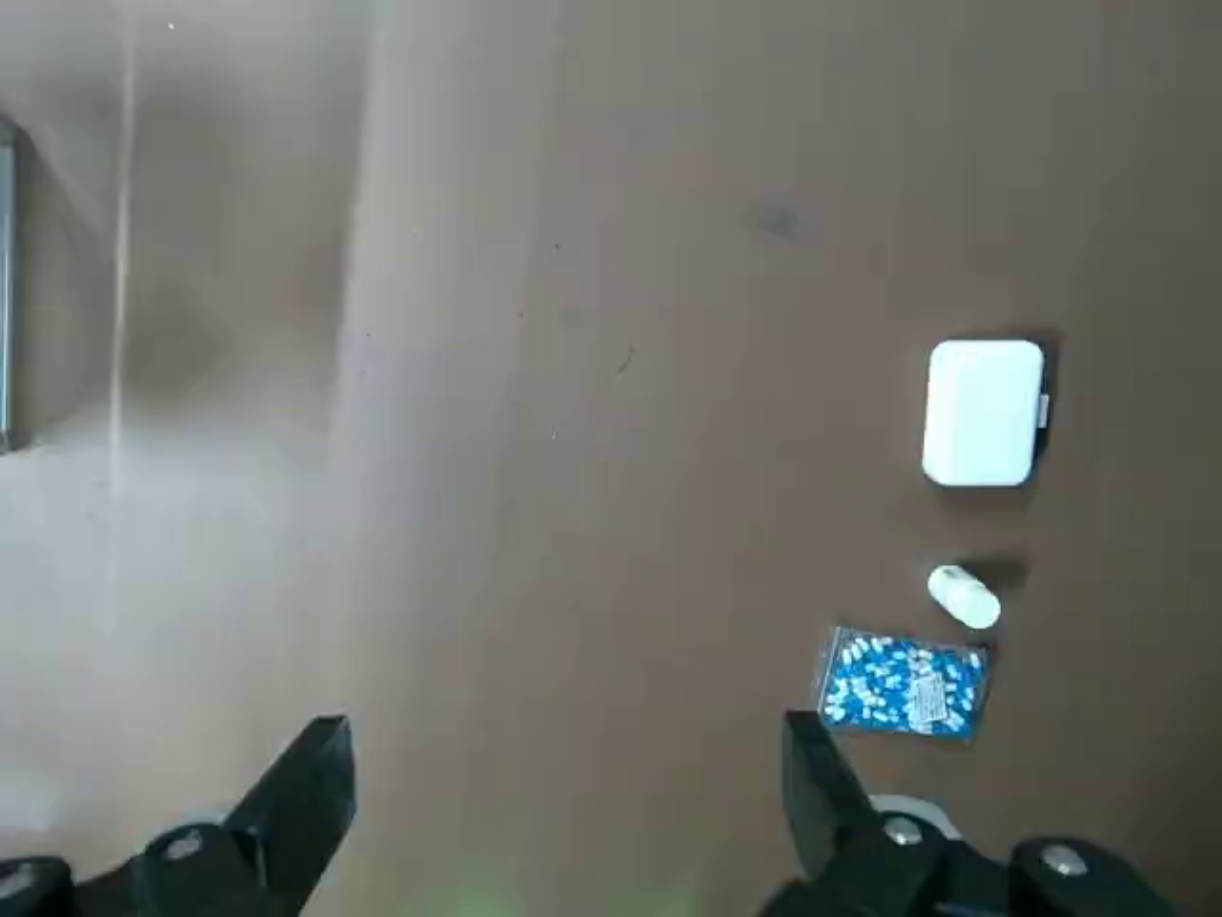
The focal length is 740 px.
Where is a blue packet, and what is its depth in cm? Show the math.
Position in the image: (884, 682)
Endpoints: (824, 676), (985, 698)
Apparent size = sqrt((985 - 824)^2 + (698 - 676)^2) = 162 px
True size: about 13.9 cm
Depth = focal length * true size / apparent size = 740 * 13.9 / 162 = 63.5 cm
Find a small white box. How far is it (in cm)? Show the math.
Position in the image: (986, 405)
Endpoints: (984, 341), (984, 486)
Apparent size = 486 - 341 = 145 px
True size: about 10.7 cm
Depth = focal length * true size / apparent size = 740 * 10.7 / 145 = 54.6 cm
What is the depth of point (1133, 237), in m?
0.547
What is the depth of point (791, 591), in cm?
60.0
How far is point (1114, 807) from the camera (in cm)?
64.9
